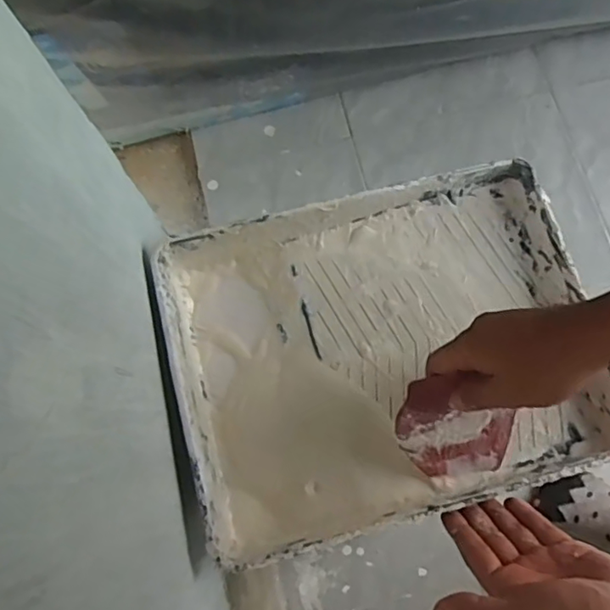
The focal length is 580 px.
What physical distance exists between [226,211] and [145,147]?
0.737 ft

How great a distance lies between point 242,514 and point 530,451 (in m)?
0.253

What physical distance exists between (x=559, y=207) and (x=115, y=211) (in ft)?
2.746

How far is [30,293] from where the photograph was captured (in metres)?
0.270

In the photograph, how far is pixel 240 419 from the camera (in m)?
0.519

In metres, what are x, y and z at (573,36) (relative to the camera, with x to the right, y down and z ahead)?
(0.503, -0.504, 1.070)

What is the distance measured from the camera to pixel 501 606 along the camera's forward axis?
1.177 feet

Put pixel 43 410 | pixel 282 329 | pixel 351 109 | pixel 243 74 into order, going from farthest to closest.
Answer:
pixel 351 109 → pixel 243 74 → pixel 282 329 → pixel 43 410

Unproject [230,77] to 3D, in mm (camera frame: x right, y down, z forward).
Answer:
(-116, -355, 911)

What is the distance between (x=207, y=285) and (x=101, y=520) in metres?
0.295

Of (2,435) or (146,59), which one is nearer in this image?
(2,435)

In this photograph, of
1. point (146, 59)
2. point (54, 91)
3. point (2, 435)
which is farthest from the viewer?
point (146, 59)

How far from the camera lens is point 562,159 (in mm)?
1029

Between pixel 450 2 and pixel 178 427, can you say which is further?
pixel 450 2

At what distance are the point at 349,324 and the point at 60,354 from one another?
0.950ft

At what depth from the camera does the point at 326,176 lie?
105.7cm

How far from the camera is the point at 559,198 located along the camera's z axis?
102.5 centimetres

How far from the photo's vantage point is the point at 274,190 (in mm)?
1061

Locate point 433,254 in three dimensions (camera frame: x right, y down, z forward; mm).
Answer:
(119, -47, 533)

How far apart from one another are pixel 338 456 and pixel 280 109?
0.762 metres

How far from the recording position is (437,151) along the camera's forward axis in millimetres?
1049

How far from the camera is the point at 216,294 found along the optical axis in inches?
21.99

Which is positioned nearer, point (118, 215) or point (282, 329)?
point (118, 215)
